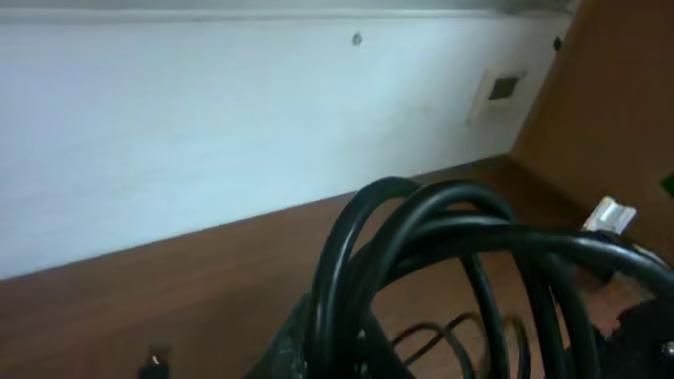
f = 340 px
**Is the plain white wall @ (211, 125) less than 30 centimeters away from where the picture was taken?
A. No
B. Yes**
A

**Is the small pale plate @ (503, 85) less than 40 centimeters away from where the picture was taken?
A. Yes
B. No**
B

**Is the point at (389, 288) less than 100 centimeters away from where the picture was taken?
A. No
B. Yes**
B

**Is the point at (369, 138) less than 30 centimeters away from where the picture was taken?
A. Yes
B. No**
B

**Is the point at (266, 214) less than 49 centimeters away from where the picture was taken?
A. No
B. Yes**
A

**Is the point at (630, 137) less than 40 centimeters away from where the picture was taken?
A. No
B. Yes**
A

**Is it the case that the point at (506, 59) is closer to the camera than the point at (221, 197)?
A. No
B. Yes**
A

